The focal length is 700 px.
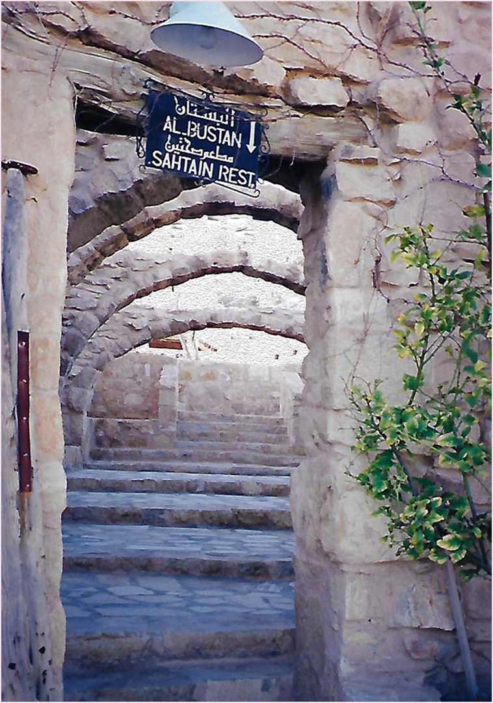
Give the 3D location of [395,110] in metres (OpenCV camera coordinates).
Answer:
(0.61, -0.99, 2.88)

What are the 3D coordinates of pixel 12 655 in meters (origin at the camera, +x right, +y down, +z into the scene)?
(-0.72, 0.94, 2.16)

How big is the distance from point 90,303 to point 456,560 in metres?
6.26

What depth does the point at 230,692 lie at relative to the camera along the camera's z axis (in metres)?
3.21

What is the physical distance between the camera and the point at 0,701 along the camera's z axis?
200 centimetres

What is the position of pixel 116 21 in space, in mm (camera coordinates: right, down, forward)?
(-488, -1242, 2637)

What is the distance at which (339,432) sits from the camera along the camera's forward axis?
111 inches

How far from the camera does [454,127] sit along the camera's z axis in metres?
2.92

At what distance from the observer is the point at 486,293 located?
283 centimetres

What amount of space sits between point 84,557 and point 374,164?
3.19 m

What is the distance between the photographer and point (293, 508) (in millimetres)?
3248

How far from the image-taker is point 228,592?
4.27 metres

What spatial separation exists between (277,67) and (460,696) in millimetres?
2573

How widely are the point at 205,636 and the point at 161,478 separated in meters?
3.89

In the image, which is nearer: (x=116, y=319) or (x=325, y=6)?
(x=325, y=6)

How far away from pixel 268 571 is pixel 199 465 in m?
3.91

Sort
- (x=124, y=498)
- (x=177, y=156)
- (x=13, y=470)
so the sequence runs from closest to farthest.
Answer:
(x=13, y=470)
(x=177, y=156)
(x=124, y=498)

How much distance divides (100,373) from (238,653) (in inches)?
283

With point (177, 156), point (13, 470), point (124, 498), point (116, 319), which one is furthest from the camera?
point (116, 319)

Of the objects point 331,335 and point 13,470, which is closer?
point 13,470

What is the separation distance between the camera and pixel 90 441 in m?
9.09

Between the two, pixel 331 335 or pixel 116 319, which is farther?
pixel 116 319

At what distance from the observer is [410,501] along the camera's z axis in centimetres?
260
